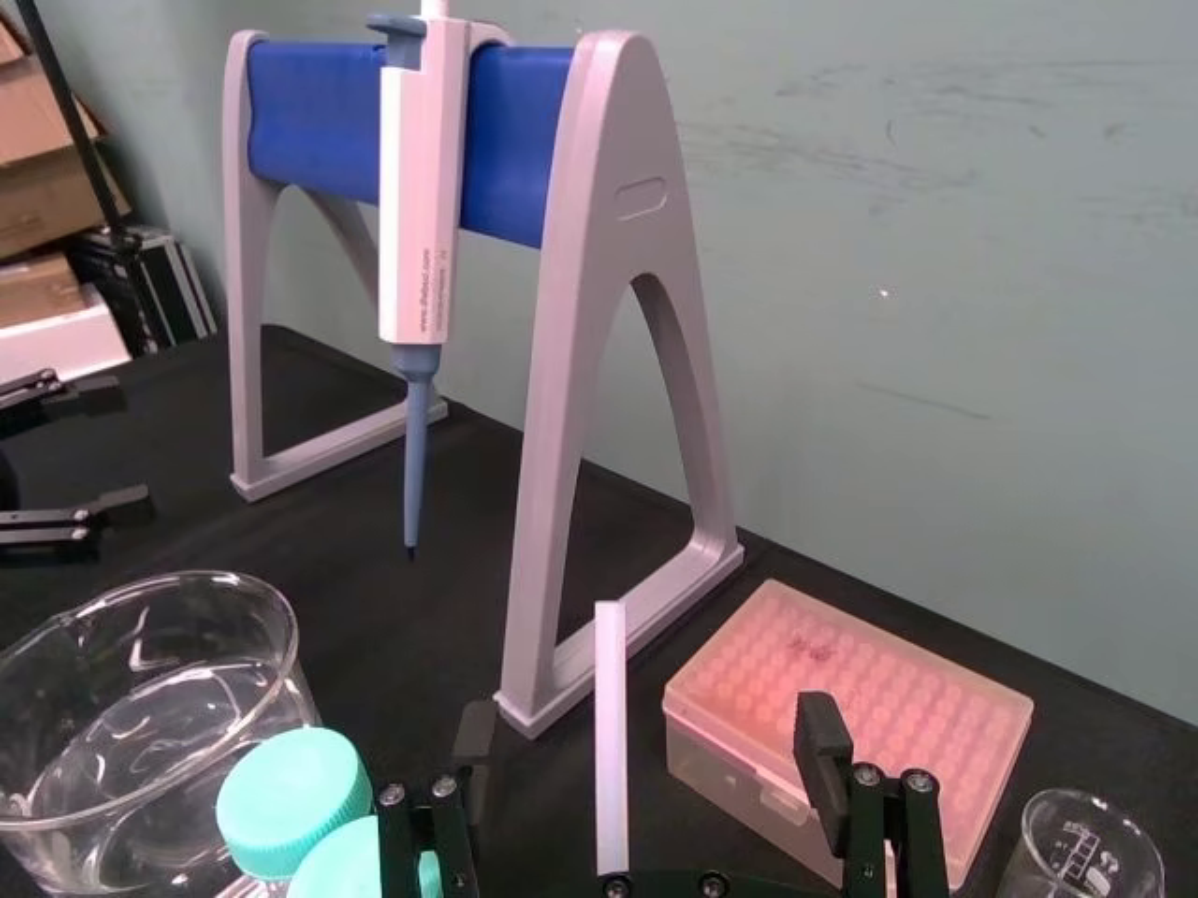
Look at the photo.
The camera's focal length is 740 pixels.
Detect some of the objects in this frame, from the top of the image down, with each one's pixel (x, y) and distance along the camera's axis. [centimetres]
white pipette: [423, 83]; 26.4 cm
brown cardboard box: [45, 195]; 143.4 cm
pipette stand: [251, 199]; 42.5 cm
pipette stand: [618, 208]; 25.6 cm
brown cardboard box: [42, 287]; 140.9 cm
pink pipette tip box: [730, 709]; 27.8 cm
clear glass beaker: [124, 717]; 25.0 cm
small glass beaker: [1073, 844]; 25.5 cm

